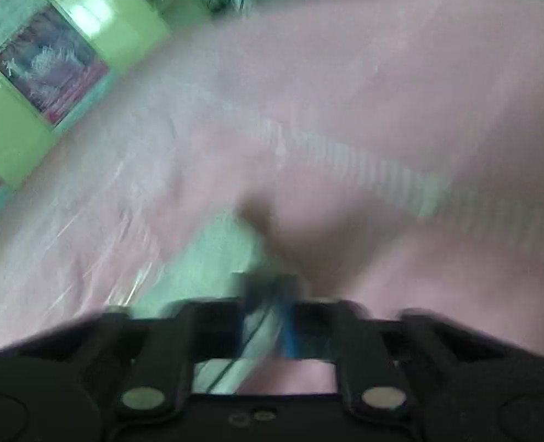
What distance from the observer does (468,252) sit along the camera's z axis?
15.1 cm

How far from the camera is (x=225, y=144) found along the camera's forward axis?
0.35 m

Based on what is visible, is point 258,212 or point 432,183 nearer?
point 432,183

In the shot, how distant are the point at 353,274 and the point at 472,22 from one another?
0.656ft

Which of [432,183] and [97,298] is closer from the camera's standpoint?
[432,183]

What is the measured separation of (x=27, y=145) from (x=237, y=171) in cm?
174.9

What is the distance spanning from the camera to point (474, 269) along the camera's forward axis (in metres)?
0.14

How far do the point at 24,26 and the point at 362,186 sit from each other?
74.10 inches

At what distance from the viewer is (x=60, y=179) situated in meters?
0.76

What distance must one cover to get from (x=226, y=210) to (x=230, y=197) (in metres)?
0.01

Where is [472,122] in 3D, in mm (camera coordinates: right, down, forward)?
(104, -49, 189)

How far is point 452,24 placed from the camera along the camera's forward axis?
252mm

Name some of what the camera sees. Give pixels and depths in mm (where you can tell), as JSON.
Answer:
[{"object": "pants", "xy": [216, 245]}, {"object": "bedspread", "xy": [467, 98], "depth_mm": 201}]

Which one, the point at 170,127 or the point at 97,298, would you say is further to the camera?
the point at 170,127

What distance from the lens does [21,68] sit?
150.2cm

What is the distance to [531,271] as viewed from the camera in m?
0.13

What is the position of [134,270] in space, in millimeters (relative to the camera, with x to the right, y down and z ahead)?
(-110, 41, 316)

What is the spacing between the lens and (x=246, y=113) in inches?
14.54
